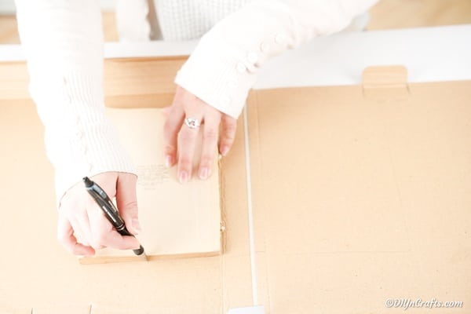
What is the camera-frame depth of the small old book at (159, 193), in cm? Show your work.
Edge pixels: (152, 108), (152, 257)
Actual size parallel to the image plane ≈ 20.3 cm
Size in pixels = 257 − 108 = 149 px
Focal length ≈ 420 px
Distance = focal length × actual size ÷ size in pixels = 420 × 20.3 ÷ 149 = 57.2 cm
